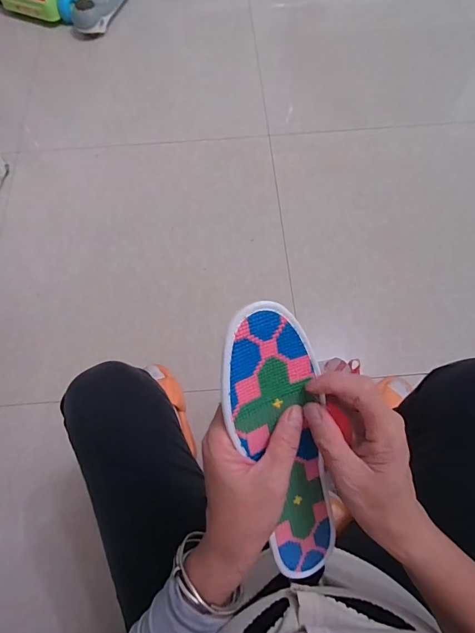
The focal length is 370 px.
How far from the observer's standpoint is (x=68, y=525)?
0.761 meters

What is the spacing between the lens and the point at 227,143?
1.189 metres

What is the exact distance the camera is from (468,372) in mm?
455

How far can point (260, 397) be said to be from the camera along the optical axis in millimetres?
250

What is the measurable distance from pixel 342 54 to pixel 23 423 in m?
1.569

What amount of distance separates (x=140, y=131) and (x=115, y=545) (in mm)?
1193

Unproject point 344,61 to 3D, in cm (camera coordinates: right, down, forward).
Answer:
(37.9, -90.8, 132.7)

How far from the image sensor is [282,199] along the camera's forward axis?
110.8cm

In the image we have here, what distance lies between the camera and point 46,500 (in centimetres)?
77.3

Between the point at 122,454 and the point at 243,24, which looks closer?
the point at 122,454

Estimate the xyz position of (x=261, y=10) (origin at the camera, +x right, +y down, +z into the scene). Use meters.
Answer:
(0.098, -1.272, 1.548)

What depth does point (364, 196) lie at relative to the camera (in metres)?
1.121

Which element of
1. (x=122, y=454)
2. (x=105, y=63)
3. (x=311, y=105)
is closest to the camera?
(x=122, y=454)

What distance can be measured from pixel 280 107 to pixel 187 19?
2.334 feet

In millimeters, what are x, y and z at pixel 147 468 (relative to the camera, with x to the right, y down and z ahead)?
(-107, 182, 445)

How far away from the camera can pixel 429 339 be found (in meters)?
0.946

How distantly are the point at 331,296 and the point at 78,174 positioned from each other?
0.849 metres

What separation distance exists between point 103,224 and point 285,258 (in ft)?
1.724

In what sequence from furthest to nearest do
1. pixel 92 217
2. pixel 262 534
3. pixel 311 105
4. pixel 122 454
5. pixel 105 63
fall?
pixel 105 63 > pixel 311 105 > pixel 92 217 > pixel 122 454 > pixel 262 534

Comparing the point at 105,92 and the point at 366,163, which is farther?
the point at 105,92

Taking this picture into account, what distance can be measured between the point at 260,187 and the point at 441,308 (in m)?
0.614

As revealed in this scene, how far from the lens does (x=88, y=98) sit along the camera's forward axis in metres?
1.316
